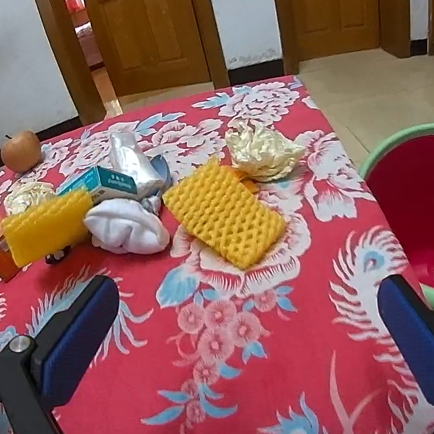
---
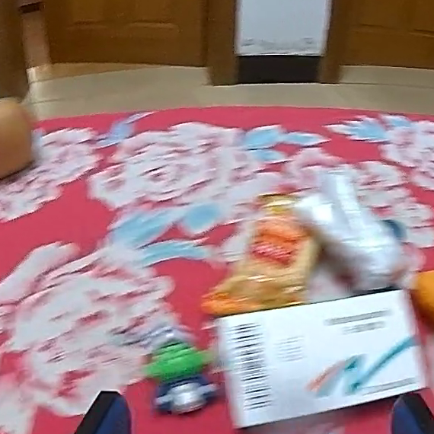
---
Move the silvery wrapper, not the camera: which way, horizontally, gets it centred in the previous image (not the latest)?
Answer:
right
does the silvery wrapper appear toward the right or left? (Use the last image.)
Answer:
right
